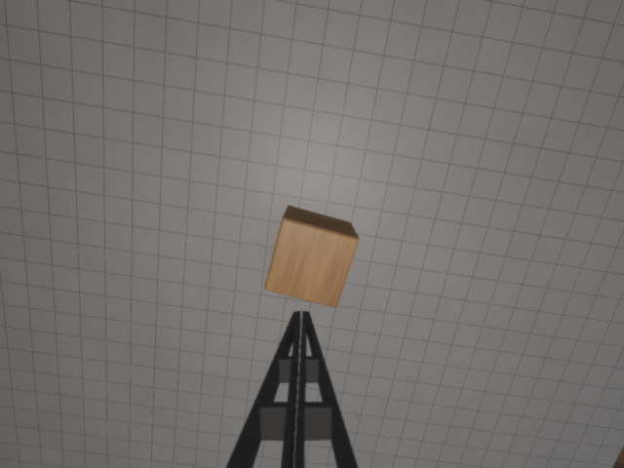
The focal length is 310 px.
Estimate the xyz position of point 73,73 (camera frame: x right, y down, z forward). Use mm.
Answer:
(-152, -102, 199)

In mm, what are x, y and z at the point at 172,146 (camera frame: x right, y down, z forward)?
(-94, -59, 210)

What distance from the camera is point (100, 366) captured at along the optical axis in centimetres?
25.3

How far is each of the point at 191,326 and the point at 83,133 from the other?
155mm

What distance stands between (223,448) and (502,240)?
0.288 m

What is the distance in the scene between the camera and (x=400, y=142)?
209 mm

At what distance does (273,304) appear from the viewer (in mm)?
239

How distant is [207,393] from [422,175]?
0.242 metres

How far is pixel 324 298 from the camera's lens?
18.8 centimetres

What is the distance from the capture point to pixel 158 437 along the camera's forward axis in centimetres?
27.1

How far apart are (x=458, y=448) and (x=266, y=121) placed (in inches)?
12.34

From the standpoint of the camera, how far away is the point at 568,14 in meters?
0.190

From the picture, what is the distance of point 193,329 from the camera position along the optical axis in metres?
0.244

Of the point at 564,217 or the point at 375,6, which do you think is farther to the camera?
the point at 564,217

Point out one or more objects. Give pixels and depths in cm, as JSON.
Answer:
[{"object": "block", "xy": [311, 256], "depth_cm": 18.1}]

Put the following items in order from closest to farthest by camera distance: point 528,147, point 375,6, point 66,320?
point 375,6 → point 528,147 → point 66,320

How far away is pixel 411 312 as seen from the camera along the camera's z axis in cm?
24.0

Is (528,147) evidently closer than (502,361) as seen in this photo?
Yes
